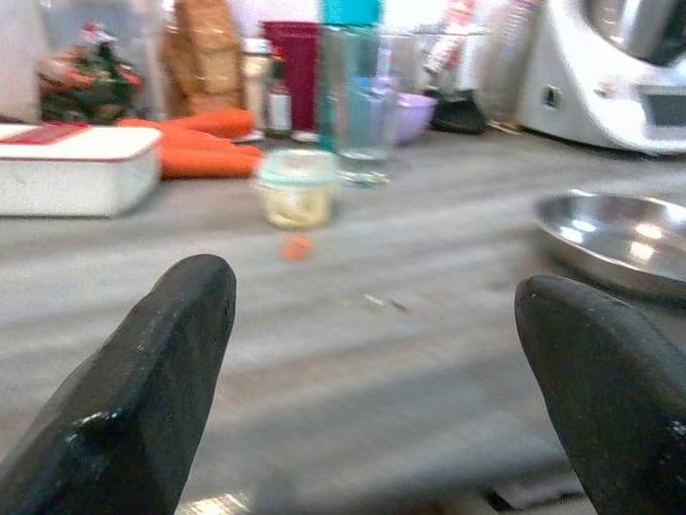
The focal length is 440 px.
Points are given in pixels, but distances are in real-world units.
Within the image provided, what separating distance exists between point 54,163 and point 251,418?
26.1 centimetres

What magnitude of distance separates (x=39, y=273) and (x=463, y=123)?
0.625m

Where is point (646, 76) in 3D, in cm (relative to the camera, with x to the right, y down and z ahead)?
(42.0, -25.0, 60.4)

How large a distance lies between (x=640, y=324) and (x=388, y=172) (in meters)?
0.403

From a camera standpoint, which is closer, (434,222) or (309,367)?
(309,367)

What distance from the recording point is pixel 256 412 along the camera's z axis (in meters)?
0.192

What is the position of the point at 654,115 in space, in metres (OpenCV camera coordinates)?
(0.423, -0.193, 0.593)

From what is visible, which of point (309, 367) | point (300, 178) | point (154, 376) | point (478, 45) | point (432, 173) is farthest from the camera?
point (478, 45)

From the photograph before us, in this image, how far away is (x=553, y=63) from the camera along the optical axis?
0.675m

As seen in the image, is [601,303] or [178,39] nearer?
[601,303]

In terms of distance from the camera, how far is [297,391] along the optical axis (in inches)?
8.02

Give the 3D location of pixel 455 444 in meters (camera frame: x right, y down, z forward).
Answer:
(0.045, 0.079, 0.180)

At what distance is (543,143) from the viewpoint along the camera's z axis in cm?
66.3

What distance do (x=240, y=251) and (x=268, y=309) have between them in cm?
8.1

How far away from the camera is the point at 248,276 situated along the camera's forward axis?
0.294 meters

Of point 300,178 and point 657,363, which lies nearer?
point 657,363

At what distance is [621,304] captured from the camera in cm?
8.0

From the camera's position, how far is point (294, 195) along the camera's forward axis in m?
0.329

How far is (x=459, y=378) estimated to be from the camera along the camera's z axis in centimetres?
21.3

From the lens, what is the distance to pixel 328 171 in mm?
365

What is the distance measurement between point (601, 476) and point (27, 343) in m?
0.264

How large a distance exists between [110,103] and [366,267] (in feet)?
1.344

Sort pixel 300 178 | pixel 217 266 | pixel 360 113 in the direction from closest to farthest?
pixel 217 266 < pixel 300 178 < pixel 360 113
